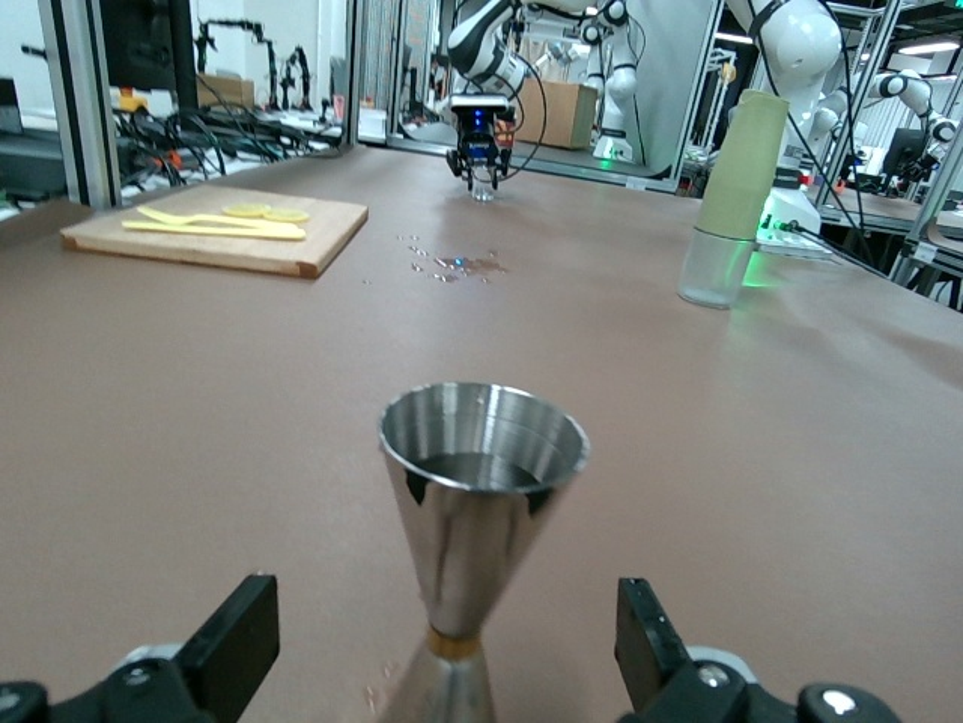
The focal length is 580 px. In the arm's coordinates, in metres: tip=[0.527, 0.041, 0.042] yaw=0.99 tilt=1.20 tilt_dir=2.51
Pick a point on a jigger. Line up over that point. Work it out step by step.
Jigger: pixel (483, 458)
Where the gripper would land: (450, 587)
Gap right in the image ≈ 0.005 m
Gap up in the image ≈ 0.006 m
Image right, in the arm's axes = (cos(yaw), sin(yaw)) = (cos(0.99), sin(0.99)) = (0.549, 0.836)
Image up, in the arm's axes = (-sin(yaw), cos(yaw)) = (-0.836, 0.549)
Move = gap right × image right + gap up × image up = 0.005 × (0.549, 0.836) + 0.006 × (-0.836, 0.549) = (-0.002, 0.007) m
New position = tip + move = (0.527, 0.041) + (-0.002, 0.007) = (0.525, 0.048) m
Length of the move = √((-0.002)² + 0.007²) = 0.007 m
Already lined up (within 0.02 m)? 0.007 < 0.02, so yes
